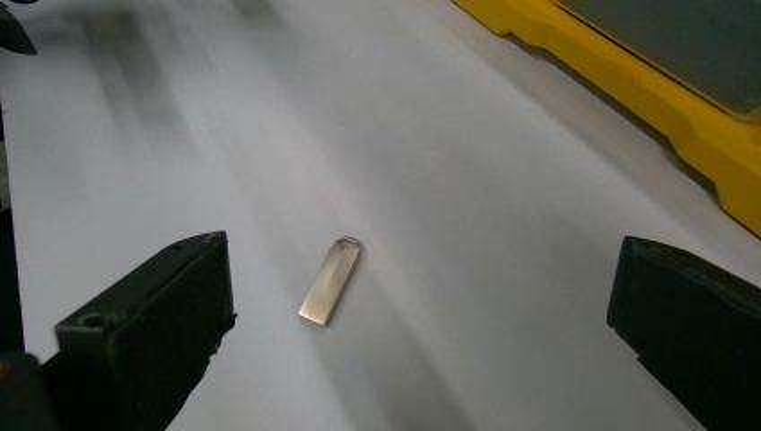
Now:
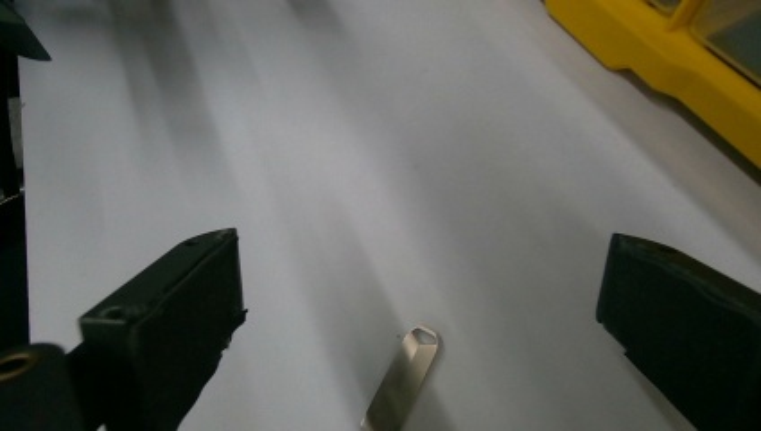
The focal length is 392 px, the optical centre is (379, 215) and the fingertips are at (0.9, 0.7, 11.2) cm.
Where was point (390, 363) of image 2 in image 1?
[320, 265]
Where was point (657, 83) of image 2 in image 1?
[529, 38]
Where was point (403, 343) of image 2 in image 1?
[331, 250]
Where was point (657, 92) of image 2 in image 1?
[532, 46]
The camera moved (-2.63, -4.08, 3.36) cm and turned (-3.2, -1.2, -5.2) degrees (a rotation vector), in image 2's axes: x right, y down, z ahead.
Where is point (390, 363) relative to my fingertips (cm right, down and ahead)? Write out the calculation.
Same point in image 1: (320, 265)
Lens distortion: small
Corrected for the turn = (320, 265) rotated by (3.2, 1.2, 5.2) degrees = (325, 238)
Shift in y = 238 − 363 = -125 px
Pixels from centre = 238 − 215 = 23 px
Depth = (focal length × move down − pixels from centre × move ahead) / shift = (392 × (-4.08) − 23 × 3.36) / (-125) = (-1599.36 − 77.28) / (-125) = -1676.64 / (-125) = 13.4 cm
Right of the camera = (x − centre x) × depth / focal length = (390 − 379) × 13.4 / 392 = 0.4 cm
Down from the camera = (y − centre y) × depth / focal length = (363 − 215) × 13.4 / 392 = 5.1 cm
Offset = (right, down, depth) − fingertips = (0.4, 5.1, 13.4) − (0.9, 0.7, 11.2) = (-0.5, 4.4, 2.2) cm
Is that point where the fingertips would close? no
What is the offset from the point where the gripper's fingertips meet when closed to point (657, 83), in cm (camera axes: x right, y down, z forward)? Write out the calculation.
Same point in image 1: (529, 38)
Lens distortion: small
Corrected for the turn = (529, 38) rotated by (3.2, 1.2, 5.2) degrees = (560, 25)
Shift in x = 560 − 657 = -97 px
Pixels from centre = 560 − 379 = 181 px
Depth = (focal length × move right − pixels from centre × move ahead) / shift = (392 × (-2.63) − 181 × 3.36) / (-97) = (-1030.96 − 608.16) / (-97) = -1639.12 / (-97) = 16.9 cm
Right of the camera ≈ 12.1 cm
Down from the camera ≈ -5.8 cm
Offset = (right, down, depth) − fingertips = (12.1, -5.8, 16.9) − (0.9, 0.7, 11.2) = (11.2, -6.5, 5.7) cm
Is that point where the fingertips would close? no
